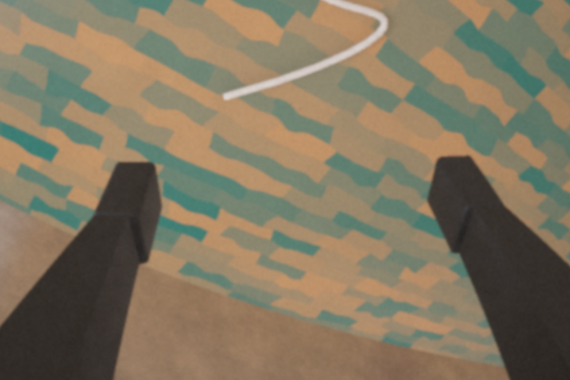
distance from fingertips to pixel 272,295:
17.2 inches.
